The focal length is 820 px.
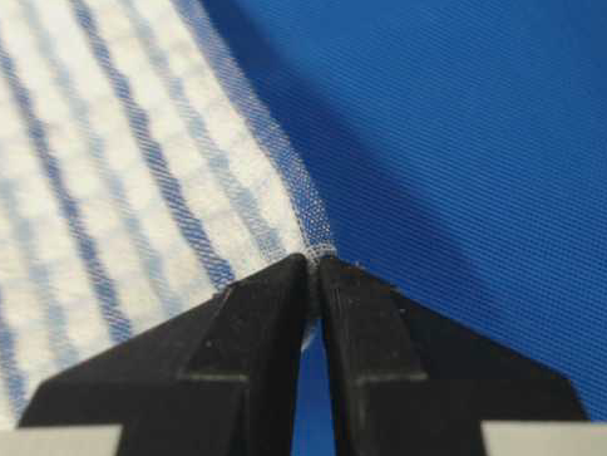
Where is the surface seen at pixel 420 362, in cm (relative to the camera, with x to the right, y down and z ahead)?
(1.3, 1.5, 9.3)

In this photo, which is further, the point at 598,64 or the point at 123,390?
the point at 598,64

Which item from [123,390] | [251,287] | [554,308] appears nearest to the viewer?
[123,390]

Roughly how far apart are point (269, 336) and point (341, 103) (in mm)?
142

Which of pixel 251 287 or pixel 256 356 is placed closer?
pixel 256 356

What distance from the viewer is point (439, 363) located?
92mm

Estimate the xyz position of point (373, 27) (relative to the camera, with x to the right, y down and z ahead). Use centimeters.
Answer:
(2.1, -6.0, 24.5)

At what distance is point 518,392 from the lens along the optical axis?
8.3 cm

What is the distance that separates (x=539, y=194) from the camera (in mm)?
229

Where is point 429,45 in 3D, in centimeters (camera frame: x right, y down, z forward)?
(3.8, -5.4, 24.4)

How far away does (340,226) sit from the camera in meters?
0.223

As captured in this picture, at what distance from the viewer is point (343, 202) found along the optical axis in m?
0.226

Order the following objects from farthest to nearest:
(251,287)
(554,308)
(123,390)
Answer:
(554,308)
(251,287)
(123,390)

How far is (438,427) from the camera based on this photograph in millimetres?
78

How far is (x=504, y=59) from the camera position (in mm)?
243

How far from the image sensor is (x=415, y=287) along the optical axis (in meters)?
0.217

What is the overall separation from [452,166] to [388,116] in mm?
24

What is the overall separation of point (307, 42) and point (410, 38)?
0.031m

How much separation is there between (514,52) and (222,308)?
0.527 ft

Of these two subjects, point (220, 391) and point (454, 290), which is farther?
point (454, 290)

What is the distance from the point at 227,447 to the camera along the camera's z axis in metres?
0.080

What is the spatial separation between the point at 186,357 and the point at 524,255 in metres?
0.145

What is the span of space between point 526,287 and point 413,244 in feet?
0.106
